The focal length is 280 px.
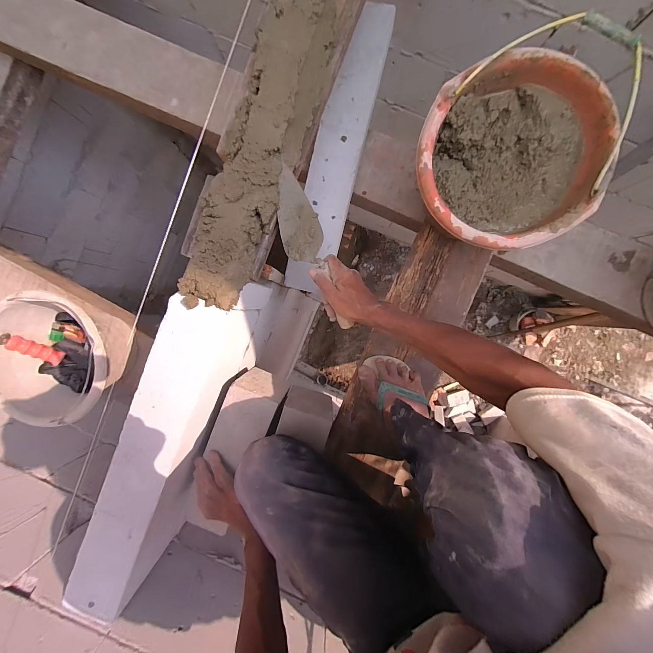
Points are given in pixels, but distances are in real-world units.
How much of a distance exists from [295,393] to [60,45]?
0.96 metres

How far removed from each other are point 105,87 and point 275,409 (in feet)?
2.79

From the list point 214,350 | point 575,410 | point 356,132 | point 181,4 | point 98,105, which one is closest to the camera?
point 575,410

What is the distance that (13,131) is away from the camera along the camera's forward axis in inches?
32.52

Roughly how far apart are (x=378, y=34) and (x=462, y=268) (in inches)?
19.50

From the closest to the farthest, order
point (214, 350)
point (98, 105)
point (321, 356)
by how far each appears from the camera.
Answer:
point (214, 350) < point (98, 105) < point (321, 356)

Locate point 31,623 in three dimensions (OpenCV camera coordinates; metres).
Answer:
(-0.473, 0.476, 0.450)

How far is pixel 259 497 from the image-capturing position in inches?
15.70

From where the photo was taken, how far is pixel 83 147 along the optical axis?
4.680ft

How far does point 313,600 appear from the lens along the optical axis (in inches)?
15.44

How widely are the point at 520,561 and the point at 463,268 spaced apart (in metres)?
0.56

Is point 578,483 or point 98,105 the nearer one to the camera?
point 578,483

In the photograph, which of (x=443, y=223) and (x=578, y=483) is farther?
(x=443, y=223)

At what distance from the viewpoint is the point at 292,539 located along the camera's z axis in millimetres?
394

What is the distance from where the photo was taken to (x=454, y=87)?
410 mm

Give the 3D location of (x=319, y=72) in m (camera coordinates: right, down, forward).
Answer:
(-0.011, -0.382, 0.422)

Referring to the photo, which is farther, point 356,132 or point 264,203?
point 356,132

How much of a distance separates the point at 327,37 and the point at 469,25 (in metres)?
0.48

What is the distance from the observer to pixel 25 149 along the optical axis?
1.20 metres

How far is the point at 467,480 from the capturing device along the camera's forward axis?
203 millimetres

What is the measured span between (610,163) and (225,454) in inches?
30.71

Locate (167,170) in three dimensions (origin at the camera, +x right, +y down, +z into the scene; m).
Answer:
(-1.021, -1.005, 1.802)

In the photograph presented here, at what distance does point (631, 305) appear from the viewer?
626 mm
